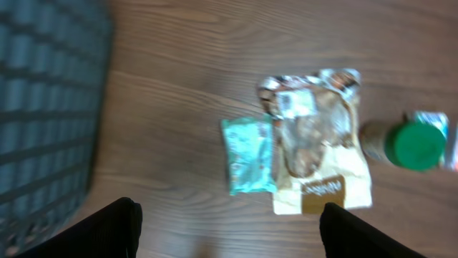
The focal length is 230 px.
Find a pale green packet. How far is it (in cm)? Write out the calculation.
Location: (247, 131)
Edges: (246, 117), (251, 192)
Apparent size = √((251 - 246)² + (192 - 117)²) = 75 px
Real size ≈ 11.4 cm
Distance = focal length × real size / apparent size = 230 × 11.4 / 75 = 35.0 cm
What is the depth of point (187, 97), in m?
0.38
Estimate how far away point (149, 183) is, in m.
0.39
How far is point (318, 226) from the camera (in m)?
0.39
